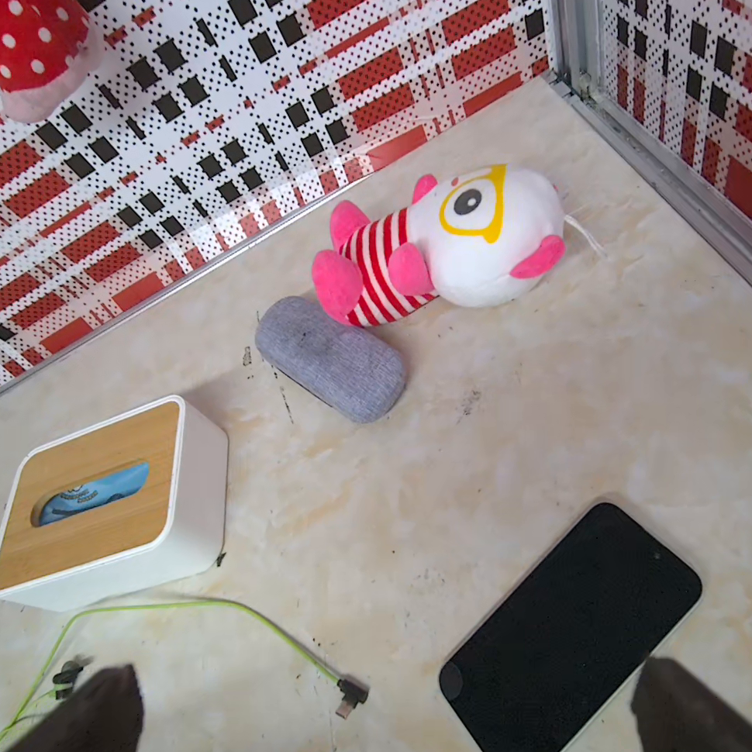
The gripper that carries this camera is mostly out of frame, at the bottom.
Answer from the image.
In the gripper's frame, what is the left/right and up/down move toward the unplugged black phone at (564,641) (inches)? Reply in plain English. The in-plane displacement from the gripper axis to the unplugged black phone at (564,641) amounts to 4.0 inches to the right and 5.8 inches down.
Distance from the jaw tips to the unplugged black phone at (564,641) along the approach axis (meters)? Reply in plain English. Along the tool axis, the unplugged black phone at (564,641) sits beyond the tool tip by 0.144 meters.
